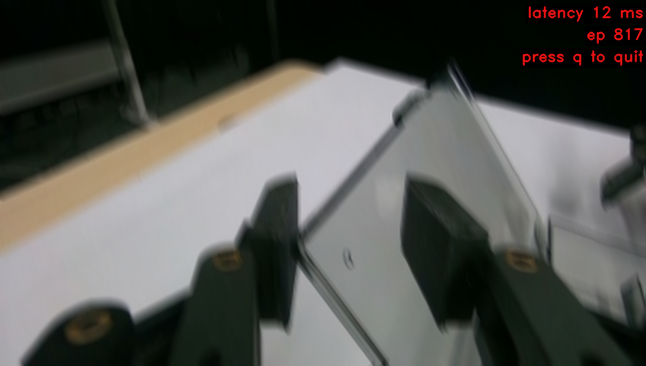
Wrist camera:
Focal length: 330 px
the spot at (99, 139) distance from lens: 1.489 m.
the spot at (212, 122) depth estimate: 0.424 m.
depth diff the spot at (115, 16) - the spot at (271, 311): 1.242 m.
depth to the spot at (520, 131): 0.418 m.
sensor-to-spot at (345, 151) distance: 0.355 m.
